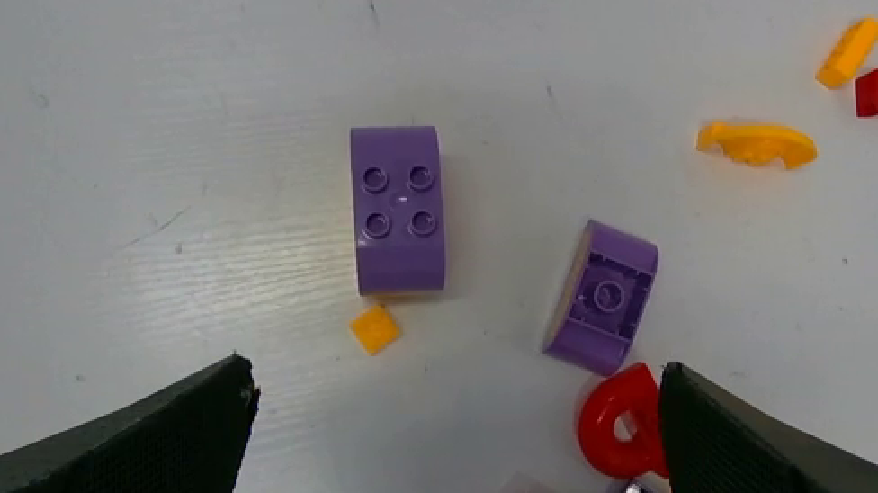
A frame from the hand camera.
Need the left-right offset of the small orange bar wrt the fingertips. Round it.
Right by 18 cm.
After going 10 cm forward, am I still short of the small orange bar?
Yes.
